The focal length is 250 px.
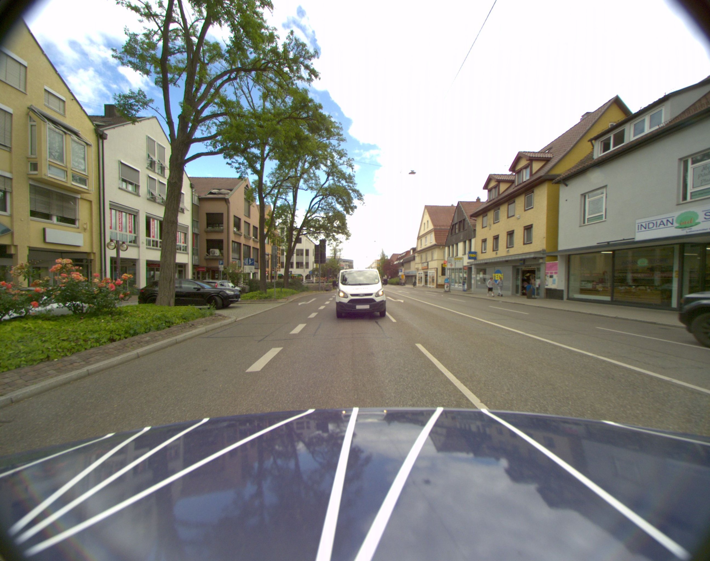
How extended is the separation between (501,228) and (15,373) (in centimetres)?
2814

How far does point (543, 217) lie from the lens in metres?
18.3

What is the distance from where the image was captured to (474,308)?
1381 cm

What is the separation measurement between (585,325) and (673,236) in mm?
5701

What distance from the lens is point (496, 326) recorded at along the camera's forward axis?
8462mm

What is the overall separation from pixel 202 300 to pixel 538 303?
20248mm

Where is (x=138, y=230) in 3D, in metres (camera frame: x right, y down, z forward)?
(-17.99, -4.32, 20.57)

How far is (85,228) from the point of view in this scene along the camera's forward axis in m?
16.5

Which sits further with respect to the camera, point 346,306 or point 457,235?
point 457,235

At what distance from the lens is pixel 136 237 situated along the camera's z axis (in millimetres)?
20478

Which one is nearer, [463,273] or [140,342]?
[140,342]

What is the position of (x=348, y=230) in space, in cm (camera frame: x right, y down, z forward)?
(-86, -564, 2666)

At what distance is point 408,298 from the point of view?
1999cm

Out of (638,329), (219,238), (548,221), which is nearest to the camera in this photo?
(638,329)

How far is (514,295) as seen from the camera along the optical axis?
21.6 m

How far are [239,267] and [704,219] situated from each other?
31969 millimetres

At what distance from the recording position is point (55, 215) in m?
14.8

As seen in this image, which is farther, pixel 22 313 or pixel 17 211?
pixel 17 211

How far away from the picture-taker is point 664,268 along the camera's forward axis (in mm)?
16170

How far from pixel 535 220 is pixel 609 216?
226 inches

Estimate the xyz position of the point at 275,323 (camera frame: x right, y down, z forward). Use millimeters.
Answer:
(-3162, 1551, 9760)

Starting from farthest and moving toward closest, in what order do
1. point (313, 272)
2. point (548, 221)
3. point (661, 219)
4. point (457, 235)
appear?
point (313, 272), point (457, 235), point (548, 221), point (661, 219)

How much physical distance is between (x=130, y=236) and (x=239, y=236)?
45.0 feet
